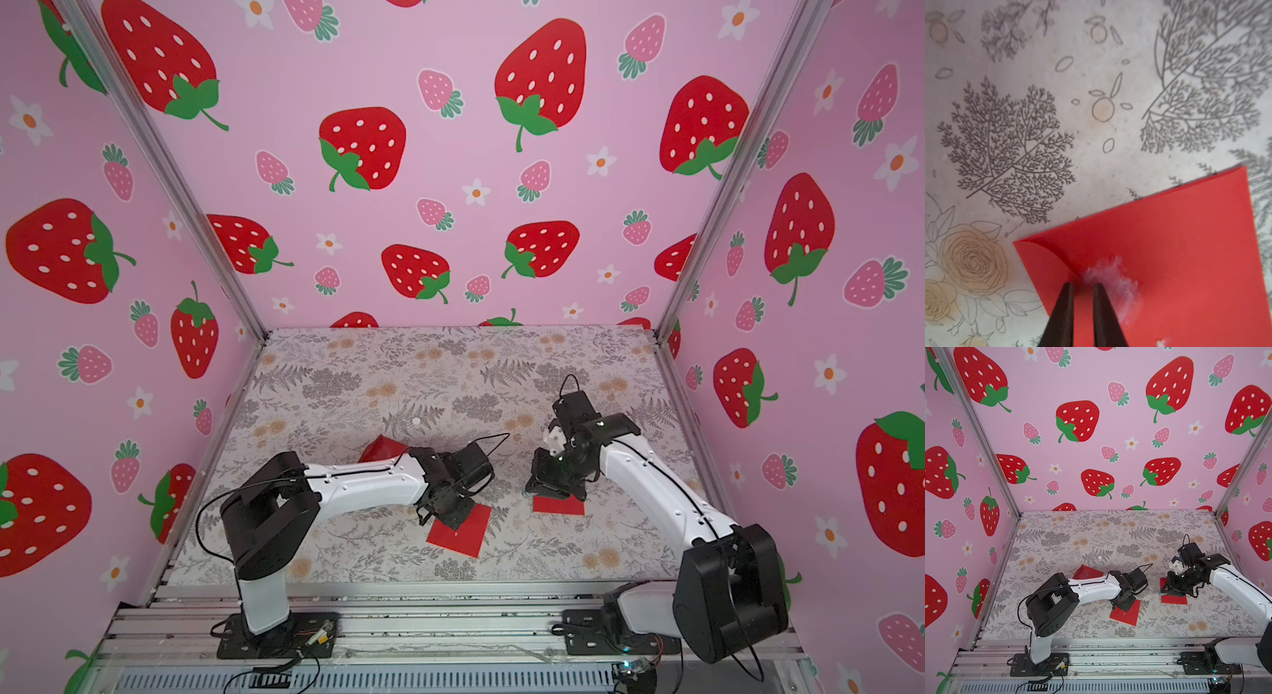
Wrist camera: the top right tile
With the gripper as reference, the near-centre red envelope at (1177, 240) sits to the right.
The near-centre red envelope at (1177, 240) appears at a camera distance of 9 centimetres.
In image space, the end effector points at the near-centre red envelope at (1177, 240) after moving up.
